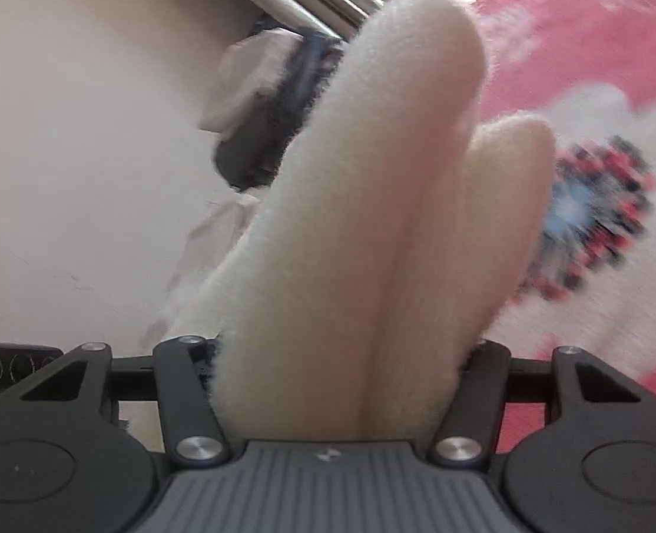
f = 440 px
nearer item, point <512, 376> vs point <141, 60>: point <512, 376>
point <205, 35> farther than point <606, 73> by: 1.35 m
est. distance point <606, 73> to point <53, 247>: 1.48 m
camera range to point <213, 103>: 0.77 m
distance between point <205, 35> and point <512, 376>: 1.93 m
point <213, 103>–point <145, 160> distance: 0.83 m
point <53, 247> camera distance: 1.25 m
